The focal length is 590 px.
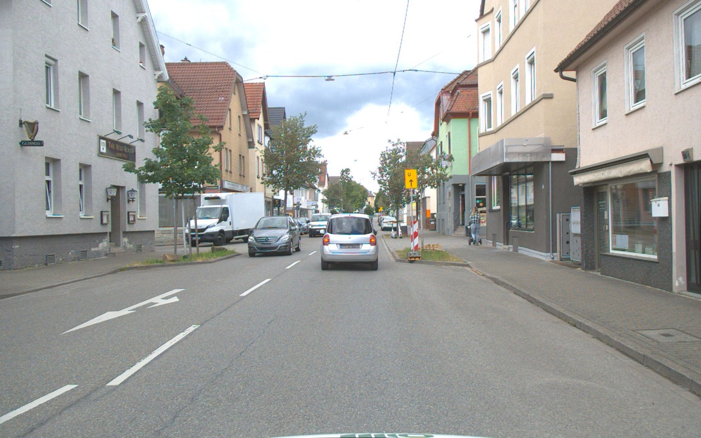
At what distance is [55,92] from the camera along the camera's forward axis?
19.2 m

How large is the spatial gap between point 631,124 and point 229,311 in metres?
8.88

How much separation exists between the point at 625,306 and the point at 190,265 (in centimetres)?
1379

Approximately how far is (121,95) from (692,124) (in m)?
21.4

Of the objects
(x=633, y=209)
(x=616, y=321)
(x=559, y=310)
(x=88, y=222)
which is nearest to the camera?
(x=616, y=321)

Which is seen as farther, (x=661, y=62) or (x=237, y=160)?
(x=237, y=160)

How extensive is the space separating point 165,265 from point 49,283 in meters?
5.30

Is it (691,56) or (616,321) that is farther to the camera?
(691,56)

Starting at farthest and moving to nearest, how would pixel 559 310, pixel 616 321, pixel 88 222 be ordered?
pixel 88 222 > pixel 559 310 > pixel 616 321

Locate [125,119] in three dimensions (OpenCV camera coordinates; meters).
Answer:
(-9.67, -3.83, 24.69)

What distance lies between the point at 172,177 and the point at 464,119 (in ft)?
77.8

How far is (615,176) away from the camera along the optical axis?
12682 mm

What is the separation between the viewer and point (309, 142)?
1751 inches

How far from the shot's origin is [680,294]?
33.2ft

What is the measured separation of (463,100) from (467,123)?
154cm

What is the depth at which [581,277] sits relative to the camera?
516 inches

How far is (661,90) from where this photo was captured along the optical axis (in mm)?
10970

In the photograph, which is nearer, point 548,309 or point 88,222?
point 548,309

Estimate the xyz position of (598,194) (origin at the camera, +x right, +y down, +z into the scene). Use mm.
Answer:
(6128, -512, 14925)

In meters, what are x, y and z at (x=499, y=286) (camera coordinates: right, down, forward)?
(3.19, 1.51, 13.10)

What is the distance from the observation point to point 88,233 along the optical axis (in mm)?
21637

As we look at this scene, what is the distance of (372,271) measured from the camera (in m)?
16.3

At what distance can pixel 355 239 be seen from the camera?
53.0 feet
